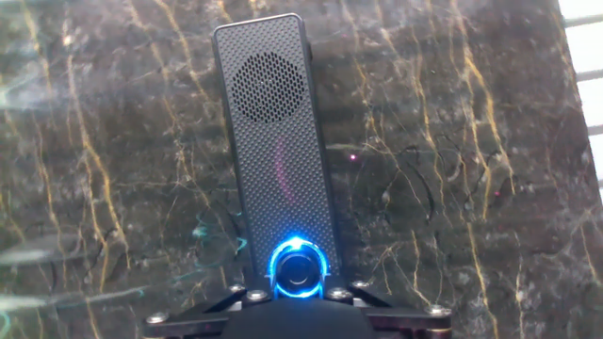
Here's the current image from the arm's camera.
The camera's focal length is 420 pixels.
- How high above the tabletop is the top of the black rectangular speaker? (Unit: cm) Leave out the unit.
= 9.0
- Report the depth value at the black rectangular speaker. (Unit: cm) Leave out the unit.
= 23.2
